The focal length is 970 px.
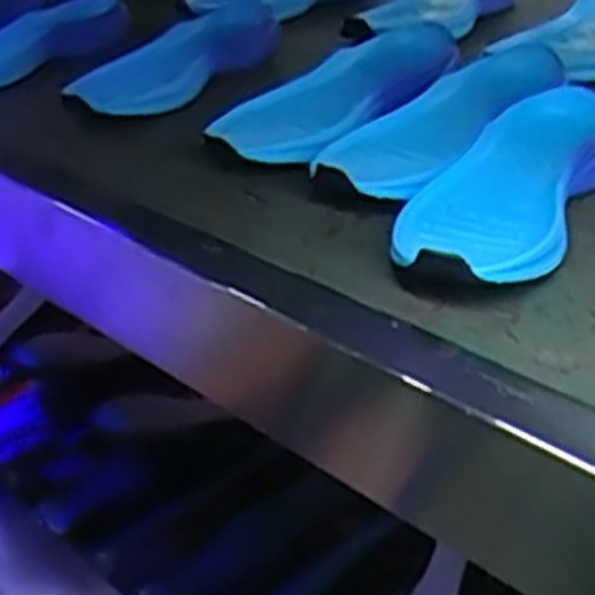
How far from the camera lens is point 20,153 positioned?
0.899 meters

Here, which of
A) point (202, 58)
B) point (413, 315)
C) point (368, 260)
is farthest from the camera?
point (202, 58)

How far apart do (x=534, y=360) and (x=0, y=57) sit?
721 mm

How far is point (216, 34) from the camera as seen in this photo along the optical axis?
0.986m

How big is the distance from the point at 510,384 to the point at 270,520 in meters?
0.627

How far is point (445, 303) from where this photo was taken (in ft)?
1.830

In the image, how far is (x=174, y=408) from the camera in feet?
3.714

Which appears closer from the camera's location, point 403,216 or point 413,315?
point 413,315

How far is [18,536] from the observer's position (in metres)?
1.042

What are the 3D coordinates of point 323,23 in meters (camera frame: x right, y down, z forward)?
(0.030, -0.328, 1.193)

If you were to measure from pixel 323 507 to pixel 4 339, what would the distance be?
62.5 centimetres

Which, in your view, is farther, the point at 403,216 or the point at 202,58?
the point at 202,58

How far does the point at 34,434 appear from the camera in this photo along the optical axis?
1.321 m

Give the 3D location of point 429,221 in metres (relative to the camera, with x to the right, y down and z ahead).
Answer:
(0.081, -0.047, 0.615)

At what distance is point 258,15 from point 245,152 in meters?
0.361

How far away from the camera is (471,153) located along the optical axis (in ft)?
2.216

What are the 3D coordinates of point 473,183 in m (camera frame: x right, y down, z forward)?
(0.115, -0.075, 0.655)

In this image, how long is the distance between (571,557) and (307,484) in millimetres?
290

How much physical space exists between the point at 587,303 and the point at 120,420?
2.263 feet

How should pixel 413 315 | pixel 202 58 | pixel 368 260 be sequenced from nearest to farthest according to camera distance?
pixel 413 315
pixel 368 260
pixel 202 58

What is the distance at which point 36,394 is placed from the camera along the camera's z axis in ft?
4.265

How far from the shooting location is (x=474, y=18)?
1.049m
